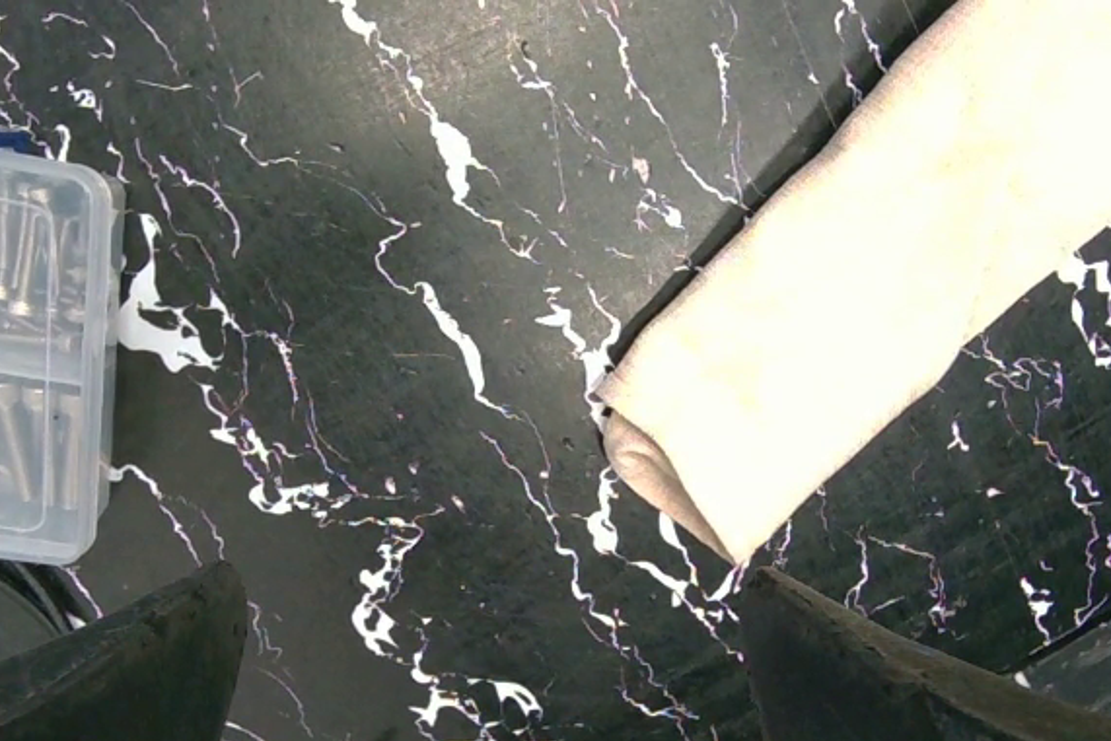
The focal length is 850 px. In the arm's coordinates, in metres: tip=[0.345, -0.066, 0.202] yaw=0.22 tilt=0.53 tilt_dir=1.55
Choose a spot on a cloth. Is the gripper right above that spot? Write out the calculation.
Cloth: pixel (1047, 102)
Where the gripper would land: (429, 345)
Error right in the picture ≈ 0.211 m
Error up in the picture ≈ 0.087 m
Picture right, in the arm's axes = (cos(yaw), sin(yaw)) = (cos(0.22), sin(0.22)) = (0.976, 0.218)
Picture up, in the arm's axes = (-sin(yaw), cos(yaw)) = (-0.218, 0.976)
Move = error right × picture right + error up × picture up = 0.211 × (0.976, 0.218) + 0.087 × (-0.218, 0.976) = (0.187, 0.131) m
Target = tip + move = (0.345, -0.066) + (0.187, 0.131) = (0.532, 0.065) m
Distance to move = √(0.187² + 0.131²) = 0.228 m
Lined up (within 0.02 m)? 0.228 ≥ 0.02, so no
